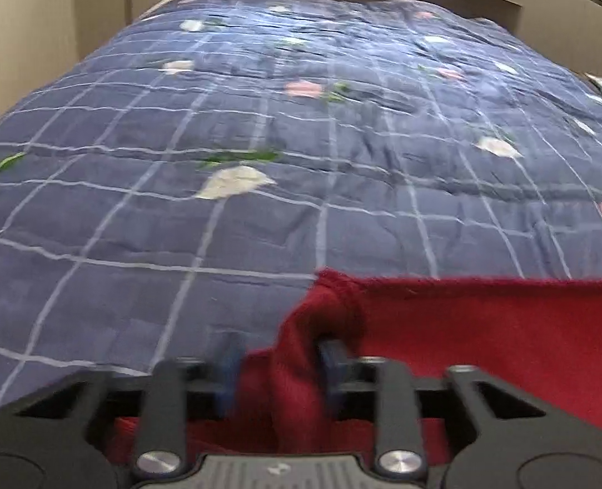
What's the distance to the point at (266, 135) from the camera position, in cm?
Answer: 34.2cm
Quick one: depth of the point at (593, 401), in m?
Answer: 0.145m
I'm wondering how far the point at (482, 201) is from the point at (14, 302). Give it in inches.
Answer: 13.2in
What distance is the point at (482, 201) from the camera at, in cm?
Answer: 31.3cm
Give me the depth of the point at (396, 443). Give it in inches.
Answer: 2.6in
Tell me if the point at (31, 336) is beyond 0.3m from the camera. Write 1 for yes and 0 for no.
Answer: 0
